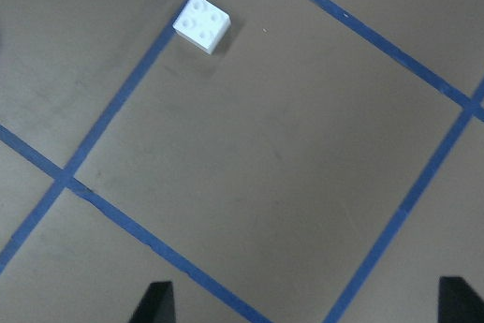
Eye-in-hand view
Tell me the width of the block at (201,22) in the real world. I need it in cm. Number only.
3.6
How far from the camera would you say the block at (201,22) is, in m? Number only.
0.340
